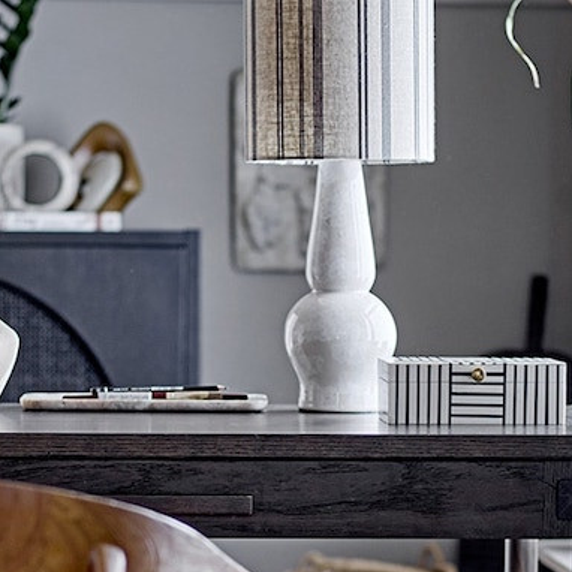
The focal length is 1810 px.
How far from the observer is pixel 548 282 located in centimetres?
412

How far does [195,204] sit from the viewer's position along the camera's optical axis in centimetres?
410

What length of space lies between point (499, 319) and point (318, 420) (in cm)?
200

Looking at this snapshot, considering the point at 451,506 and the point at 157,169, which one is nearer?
the point at 451,506

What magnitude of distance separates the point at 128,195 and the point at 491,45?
0.92 meters

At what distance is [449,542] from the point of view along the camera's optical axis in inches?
159

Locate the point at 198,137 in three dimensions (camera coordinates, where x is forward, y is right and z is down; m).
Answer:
(4.09, -0.20, -0.33)

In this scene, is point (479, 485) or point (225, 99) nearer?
point (479, 485)

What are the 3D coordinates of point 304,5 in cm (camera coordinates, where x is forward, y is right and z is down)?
(225, 2, -34)

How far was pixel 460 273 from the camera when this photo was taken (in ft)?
13.5

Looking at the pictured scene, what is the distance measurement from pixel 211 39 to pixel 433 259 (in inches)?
27.6

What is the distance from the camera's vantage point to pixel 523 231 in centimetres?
414

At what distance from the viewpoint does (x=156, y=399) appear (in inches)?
89.9

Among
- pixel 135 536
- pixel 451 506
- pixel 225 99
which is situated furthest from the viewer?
pixel 225 99

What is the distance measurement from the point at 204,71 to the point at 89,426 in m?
2.11

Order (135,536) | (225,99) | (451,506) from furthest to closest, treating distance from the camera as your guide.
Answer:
(225,99)
(451,506)
(135,536)

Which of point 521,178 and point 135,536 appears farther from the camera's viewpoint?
point 521,178

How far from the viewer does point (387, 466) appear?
2.00 metres

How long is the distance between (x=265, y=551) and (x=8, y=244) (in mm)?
983

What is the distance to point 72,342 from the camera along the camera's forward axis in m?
3.56

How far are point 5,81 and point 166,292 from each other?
2.14 feet

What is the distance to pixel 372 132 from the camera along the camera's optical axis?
225 centimetres

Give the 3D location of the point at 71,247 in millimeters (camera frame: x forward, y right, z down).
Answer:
(3553, -421, -75)
